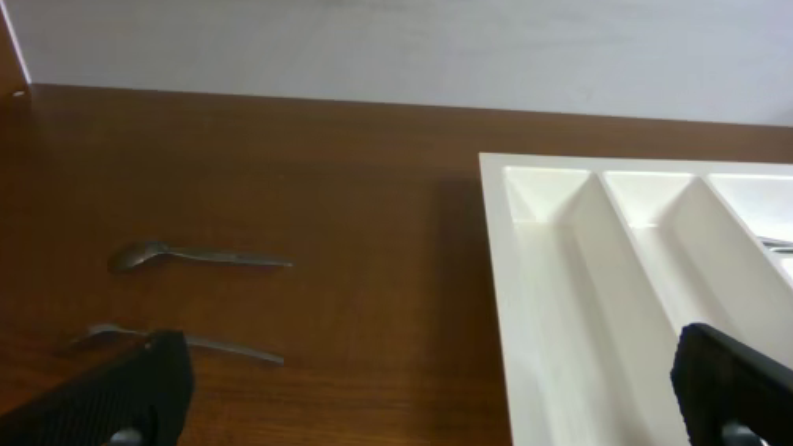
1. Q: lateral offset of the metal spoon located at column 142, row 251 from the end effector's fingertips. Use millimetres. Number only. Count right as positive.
-216
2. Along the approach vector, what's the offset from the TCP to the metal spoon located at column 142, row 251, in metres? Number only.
0.238
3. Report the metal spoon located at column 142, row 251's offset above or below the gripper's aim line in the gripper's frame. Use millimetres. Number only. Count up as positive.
-143
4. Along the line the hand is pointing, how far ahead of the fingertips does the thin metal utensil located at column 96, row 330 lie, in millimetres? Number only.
164
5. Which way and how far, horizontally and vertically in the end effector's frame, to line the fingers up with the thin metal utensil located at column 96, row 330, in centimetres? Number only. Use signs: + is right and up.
(-20.7, -15.0)
